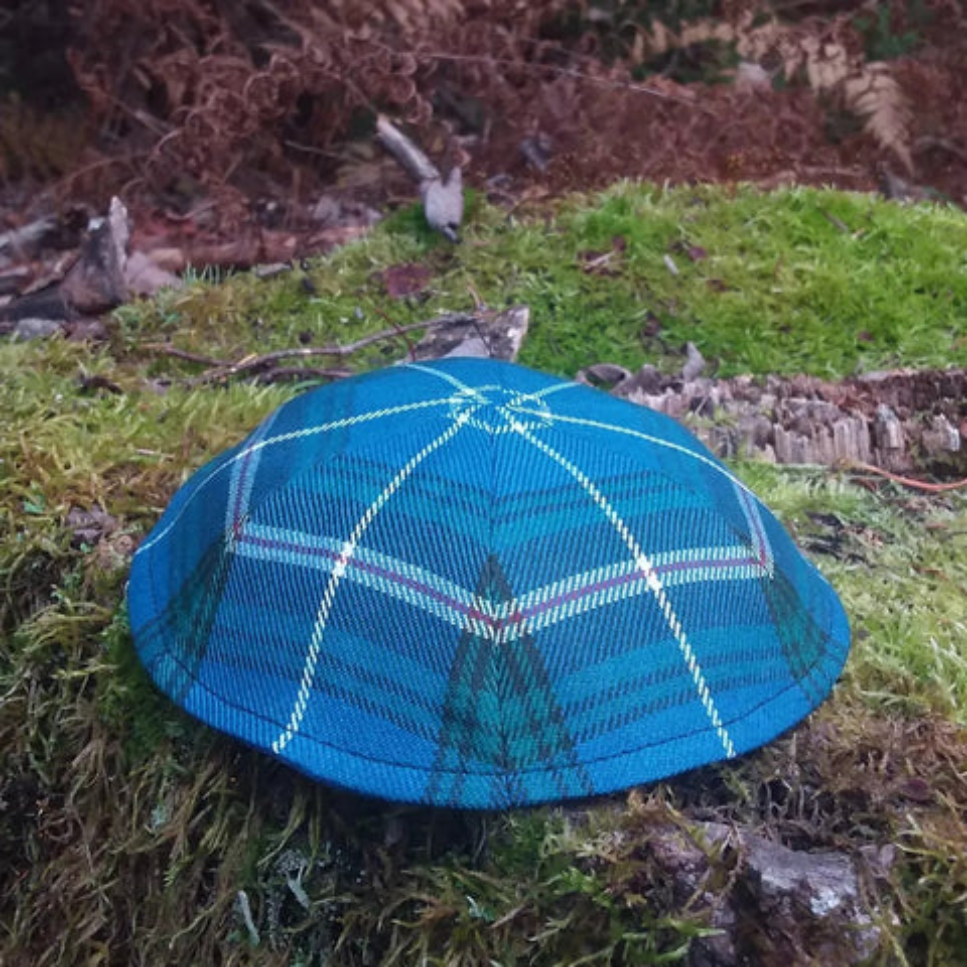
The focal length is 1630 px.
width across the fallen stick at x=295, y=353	9mm
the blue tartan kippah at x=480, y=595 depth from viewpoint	392mm
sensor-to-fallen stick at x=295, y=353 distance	602mm
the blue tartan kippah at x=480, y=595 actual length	175mm
